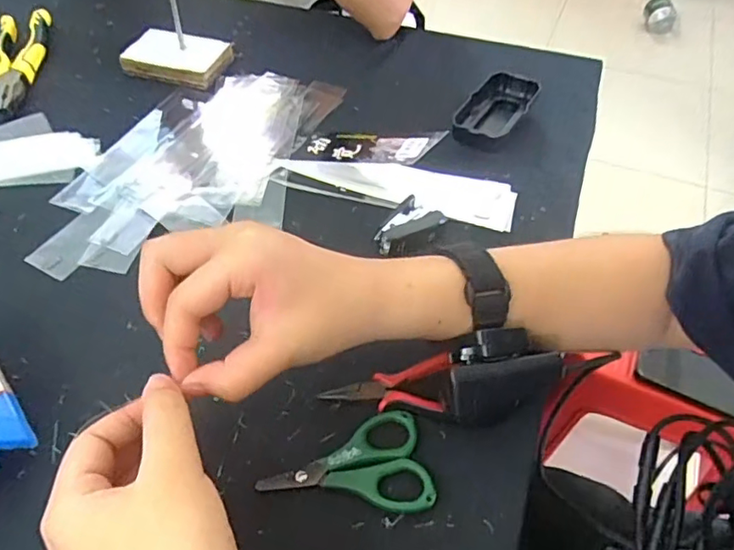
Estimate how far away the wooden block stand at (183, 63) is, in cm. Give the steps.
Edges: (124, 49), (225, 69)
Actual size ≈ 11.0 cm
Apparent size = √((225 - 124)² + (69 - 49)²) = 103 px
Focal length ≈ 570 px
Distance from the camera = focal length × actual size / apparent size = 570 × 11.0 / 103 = 60.9 cm
